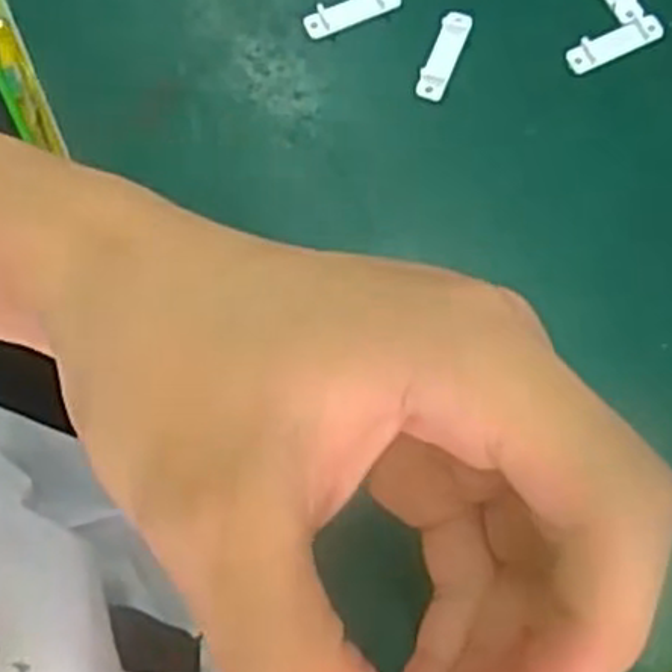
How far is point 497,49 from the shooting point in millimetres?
366

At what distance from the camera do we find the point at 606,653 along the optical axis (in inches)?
6.15

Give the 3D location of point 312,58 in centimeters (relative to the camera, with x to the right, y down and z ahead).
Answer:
(-0.8, -10.3, 37.5)

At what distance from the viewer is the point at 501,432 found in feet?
0.522

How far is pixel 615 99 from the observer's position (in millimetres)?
355

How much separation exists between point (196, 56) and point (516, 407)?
261mm

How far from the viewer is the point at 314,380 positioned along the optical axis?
0.555 feet

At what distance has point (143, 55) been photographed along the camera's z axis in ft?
1.267

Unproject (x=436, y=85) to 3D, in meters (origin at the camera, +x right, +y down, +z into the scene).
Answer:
(0.036, -0.091, 0.360)

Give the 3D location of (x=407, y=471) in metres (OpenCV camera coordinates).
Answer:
(0.015, 0.027, 0.206)

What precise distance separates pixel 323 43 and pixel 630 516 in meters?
0.265

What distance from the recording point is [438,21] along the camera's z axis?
367 millimetres

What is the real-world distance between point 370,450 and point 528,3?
0.253 metres

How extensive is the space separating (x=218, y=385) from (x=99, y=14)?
0.269m

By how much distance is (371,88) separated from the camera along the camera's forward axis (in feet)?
1.199

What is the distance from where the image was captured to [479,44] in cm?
36.6
